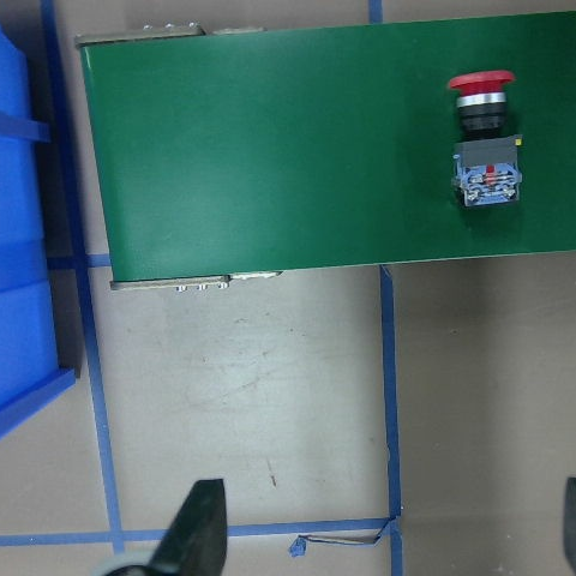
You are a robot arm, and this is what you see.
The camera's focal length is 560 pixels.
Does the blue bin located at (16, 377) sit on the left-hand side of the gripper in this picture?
Yes
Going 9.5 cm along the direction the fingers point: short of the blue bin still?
Yes
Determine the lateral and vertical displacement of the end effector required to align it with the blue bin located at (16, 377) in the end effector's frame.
24.7 cm left; 2.6 cm down
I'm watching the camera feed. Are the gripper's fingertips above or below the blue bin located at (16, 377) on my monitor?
Below
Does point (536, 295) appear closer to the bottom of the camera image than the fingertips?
No
